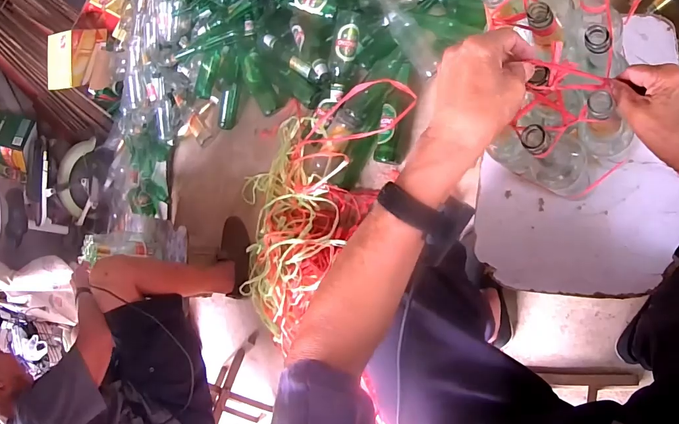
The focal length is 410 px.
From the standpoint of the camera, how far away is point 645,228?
45.9 cm

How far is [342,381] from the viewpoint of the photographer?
31.6cm

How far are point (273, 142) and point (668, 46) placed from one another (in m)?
1.081

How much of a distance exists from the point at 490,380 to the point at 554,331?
1.369 feet

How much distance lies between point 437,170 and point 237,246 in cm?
104.2

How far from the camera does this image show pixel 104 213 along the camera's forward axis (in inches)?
77.97

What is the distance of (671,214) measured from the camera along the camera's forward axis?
1.420 feet

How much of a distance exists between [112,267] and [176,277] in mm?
204

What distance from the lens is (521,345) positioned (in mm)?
761

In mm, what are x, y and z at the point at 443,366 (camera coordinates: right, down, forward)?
(106, 172, 416)

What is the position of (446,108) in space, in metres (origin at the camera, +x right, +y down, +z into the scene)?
(0.083, -0.082, 0.305)

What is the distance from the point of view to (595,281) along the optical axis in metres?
0.501

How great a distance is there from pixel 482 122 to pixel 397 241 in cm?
11.3

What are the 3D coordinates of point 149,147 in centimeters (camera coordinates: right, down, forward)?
(-86.5, -26.1, 166.0)

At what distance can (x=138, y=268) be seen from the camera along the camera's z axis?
0.953 meters

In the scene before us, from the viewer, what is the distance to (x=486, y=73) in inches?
11.27

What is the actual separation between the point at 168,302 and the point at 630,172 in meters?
1.060

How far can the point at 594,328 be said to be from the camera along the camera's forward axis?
67.8cm
